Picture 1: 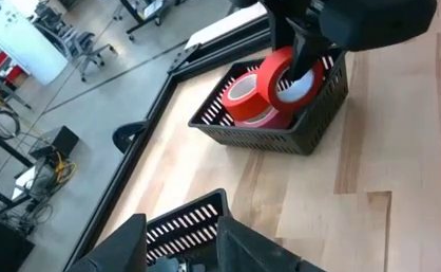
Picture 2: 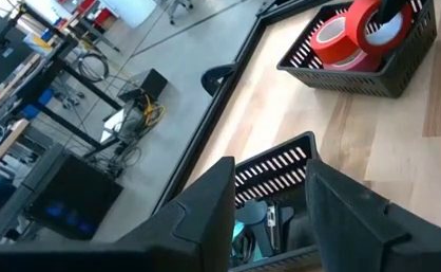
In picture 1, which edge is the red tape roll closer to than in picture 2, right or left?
left
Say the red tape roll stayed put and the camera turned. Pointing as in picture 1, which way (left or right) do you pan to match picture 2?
left
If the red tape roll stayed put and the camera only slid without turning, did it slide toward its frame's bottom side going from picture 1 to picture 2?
yes
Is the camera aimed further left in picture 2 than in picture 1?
yes
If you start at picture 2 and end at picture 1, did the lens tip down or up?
up
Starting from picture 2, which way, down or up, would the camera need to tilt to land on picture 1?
up
